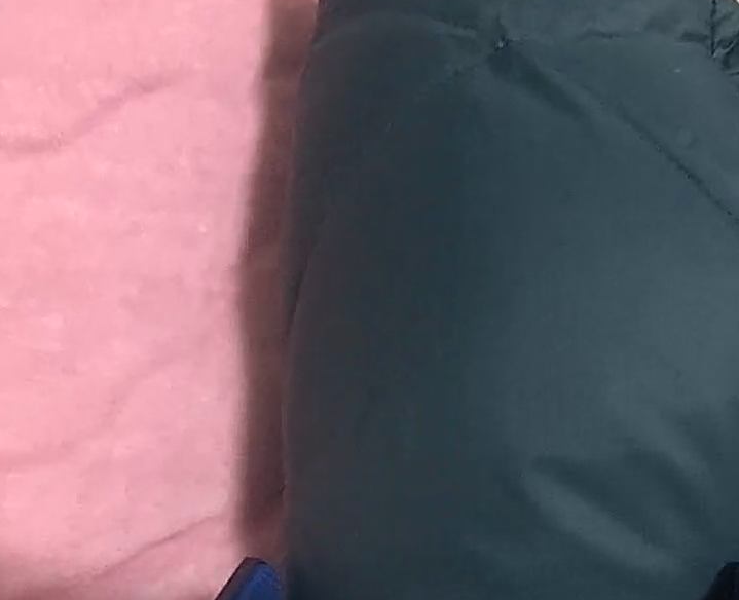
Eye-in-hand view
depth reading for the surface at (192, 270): 0.18m
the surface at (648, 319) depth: 0.10m
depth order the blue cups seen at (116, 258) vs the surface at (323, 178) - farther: not found
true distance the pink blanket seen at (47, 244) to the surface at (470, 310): 0.13m
